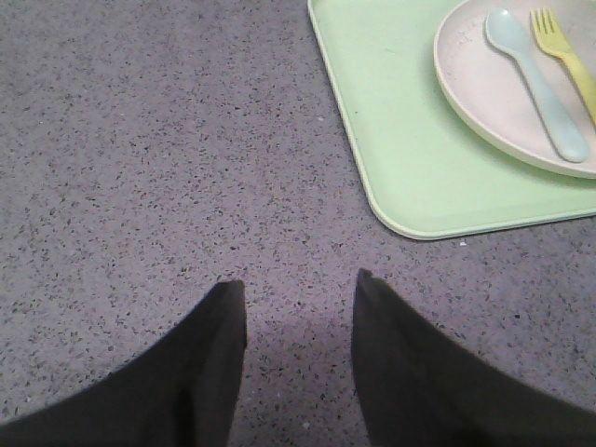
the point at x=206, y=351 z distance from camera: 8 centimeters.
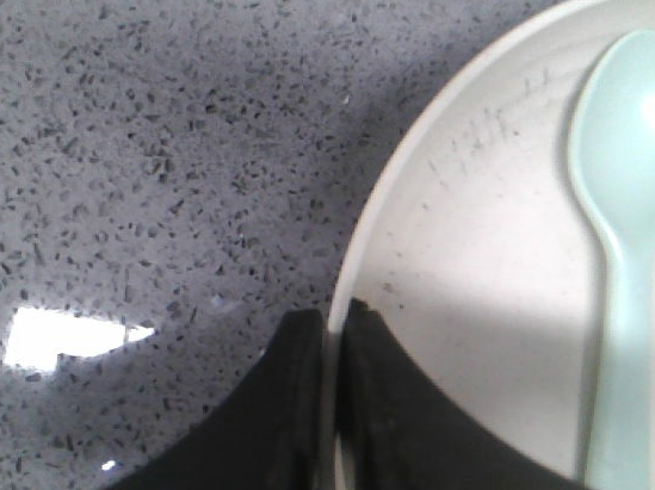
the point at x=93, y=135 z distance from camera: 15 centimeters.
